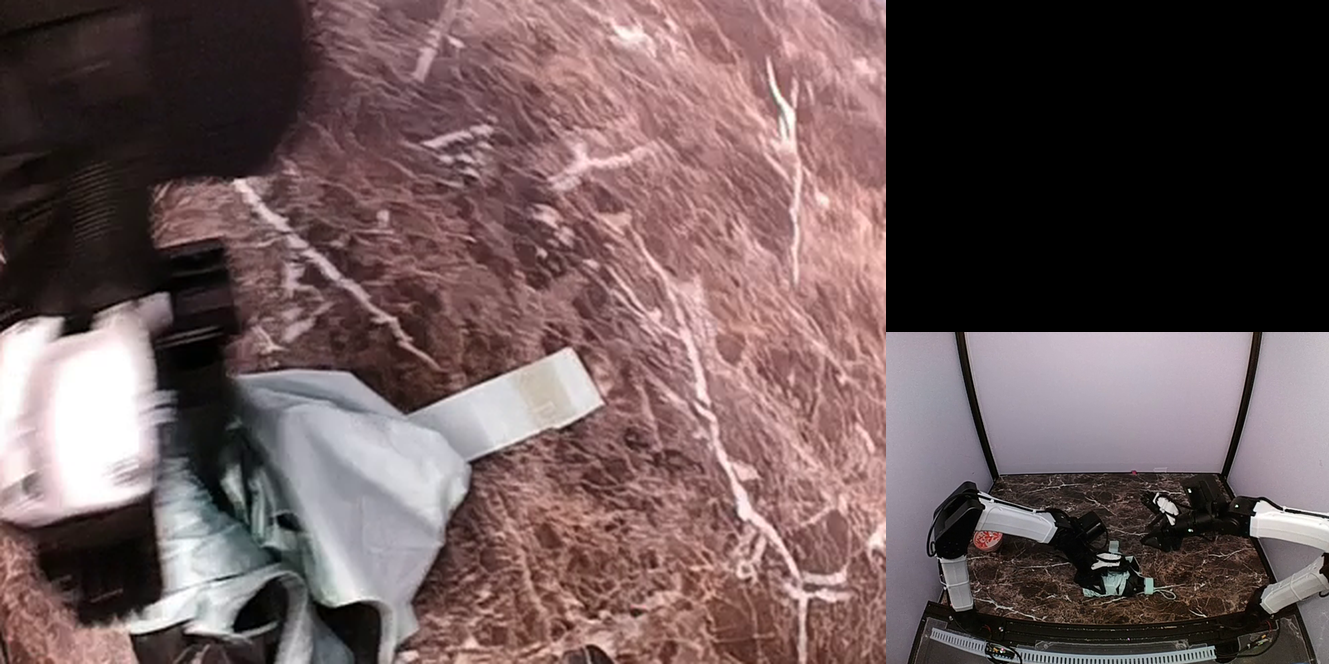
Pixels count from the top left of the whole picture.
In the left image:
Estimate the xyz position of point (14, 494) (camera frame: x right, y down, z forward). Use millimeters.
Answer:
(-102, 39, 137)

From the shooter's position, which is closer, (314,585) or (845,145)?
(314,585)

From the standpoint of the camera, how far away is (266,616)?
8.42 inches

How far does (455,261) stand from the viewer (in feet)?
1.072

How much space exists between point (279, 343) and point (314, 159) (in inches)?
4.41

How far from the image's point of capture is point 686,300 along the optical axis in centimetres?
31.2

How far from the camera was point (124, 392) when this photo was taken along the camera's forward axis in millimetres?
159

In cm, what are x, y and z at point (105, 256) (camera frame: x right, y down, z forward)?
(-9.4, -2.1, 17.4)

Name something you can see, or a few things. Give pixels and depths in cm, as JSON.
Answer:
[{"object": "umbrella", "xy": [351, 485], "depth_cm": 24.3}]

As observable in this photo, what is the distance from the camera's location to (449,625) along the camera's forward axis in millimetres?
252

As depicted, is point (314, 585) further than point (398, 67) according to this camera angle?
No

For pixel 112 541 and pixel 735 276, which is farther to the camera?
pixel 735 276

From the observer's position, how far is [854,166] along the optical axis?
0.346 m

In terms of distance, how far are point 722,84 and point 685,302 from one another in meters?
0.163

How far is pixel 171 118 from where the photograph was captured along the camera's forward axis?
12.3 cm

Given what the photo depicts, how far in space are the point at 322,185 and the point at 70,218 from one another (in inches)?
7.64

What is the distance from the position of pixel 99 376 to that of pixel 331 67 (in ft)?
0.966

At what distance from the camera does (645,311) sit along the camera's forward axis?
31.0cm
